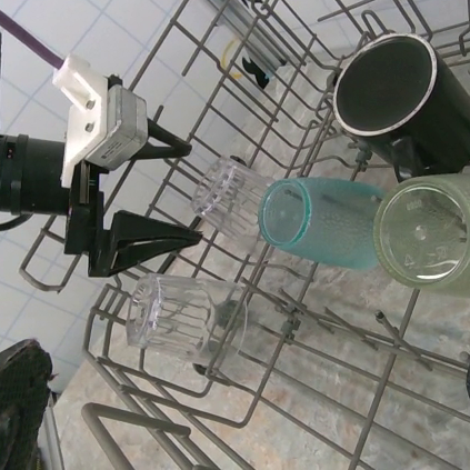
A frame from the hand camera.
(1) Measure the black mug for me, longest side. No need to be exact.
Solution: 11 centimeters.
(2) how wide would u say the black mug is
No need to be exact.
Solution: 7 centimeters.
